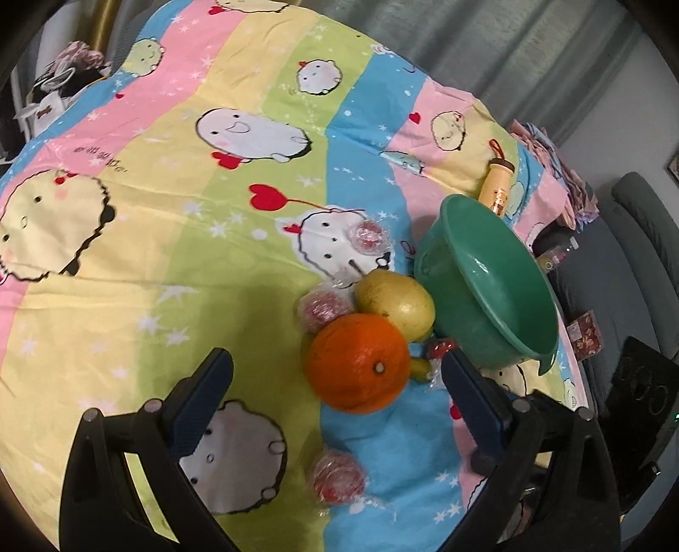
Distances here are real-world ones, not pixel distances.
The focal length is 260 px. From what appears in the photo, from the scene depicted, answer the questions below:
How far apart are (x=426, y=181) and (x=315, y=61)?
30.3cm

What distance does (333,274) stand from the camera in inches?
8.73

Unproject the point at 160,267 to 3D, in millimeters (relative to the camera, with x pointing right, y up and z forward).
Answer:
(-127, 7, 152)

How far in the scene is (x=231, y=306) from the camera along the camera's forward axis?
0.163 meters

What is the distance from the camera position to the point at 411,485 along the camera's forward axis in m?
0.136

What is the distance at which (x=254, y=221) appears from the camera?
0.706 feet

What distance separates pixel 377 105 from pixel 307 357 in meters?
0.444

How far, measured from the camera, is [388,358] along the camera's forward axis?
140 millimetres

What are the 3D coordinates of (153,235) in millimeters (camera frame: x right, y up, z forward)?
(-144, 32, 160)

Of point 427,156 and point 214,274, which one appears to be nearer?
point 214,274

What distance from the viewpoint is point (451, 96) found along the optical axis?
0.399 m

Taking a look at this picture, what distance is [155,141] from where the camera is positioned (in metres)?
0.209

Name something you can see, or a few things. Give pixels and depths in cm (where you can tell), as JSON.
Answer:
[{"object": "yellow-green apple", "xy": [395, 304], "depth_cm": 17.7}, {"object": "yellow bottle", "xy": [496, 187], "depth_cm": 46.6}, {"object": "grey sofa", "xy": [636, 254]}, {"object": "green bowl", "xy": [492, 297]}]

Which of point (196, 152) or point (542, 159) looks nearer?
point (196, 152)

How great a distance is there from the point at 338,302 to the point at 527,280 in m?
0.286

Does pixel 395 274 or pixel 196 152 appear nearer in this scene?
pixel 395 274

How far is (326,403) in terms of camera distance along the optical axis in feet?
0.466

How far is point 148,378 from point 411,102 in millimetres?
544
